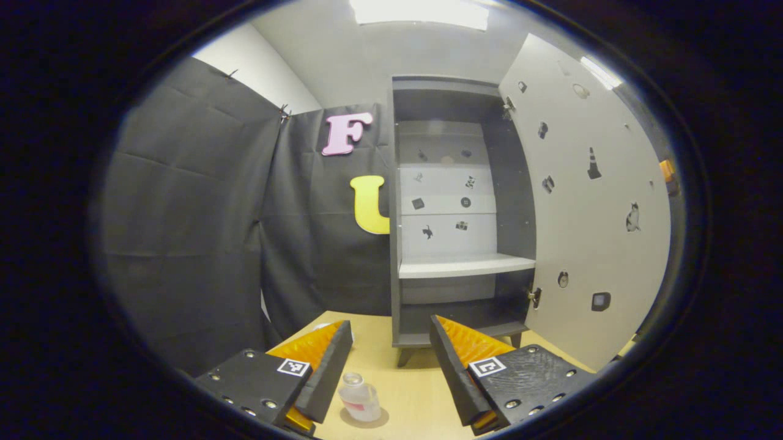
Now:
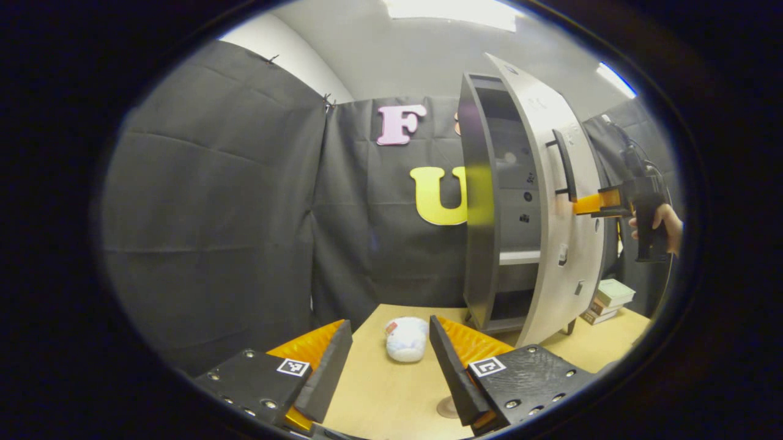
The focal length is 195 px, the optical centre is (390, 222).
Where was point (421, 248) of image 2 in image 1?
[359, 257]
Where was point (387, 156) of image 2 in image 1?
[330, 166]
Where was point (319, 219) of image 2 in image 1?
[266, 229]
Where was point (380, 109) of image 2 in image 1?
[329, 118]
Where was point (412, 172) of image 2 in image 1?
[352, 181]
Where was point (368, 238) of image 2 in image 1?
[310, 246]
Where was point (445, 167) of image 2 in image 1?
[385, 174]
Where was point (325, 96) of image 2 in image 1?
[282, 107]
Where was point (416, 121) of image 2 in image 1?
[362, 129]
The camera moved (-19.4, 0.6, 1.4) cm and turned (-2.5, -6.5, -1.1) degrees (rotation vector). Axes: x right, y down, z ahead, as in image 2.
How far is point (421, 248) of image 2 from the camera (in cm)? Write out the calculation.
Match in image 1: (359, 257)
Lens distortion: small
Corrected for the turn = (359, 257) rotated by (2.5, 6.5, 1.1) degrees = (381, 248)
Parallax in x = 381 - 421 = -40 px
Pixels from centre = 381 - 390 = -9 px
Depth = (focal length * move right - pixels from centre * move ahead) / parallax = (195 * (-19.4) - (-9) * 1.4) / (-40) = (-3783 - (-12.6)) / (-40) = -3770.4 / (-40) = 94.3 cm
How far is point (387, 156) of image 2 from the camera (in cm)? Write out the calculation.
Match in image 1: (330, 166)
Lens distortion: too large to triangulate
Depth by eye: about 100.3 cm
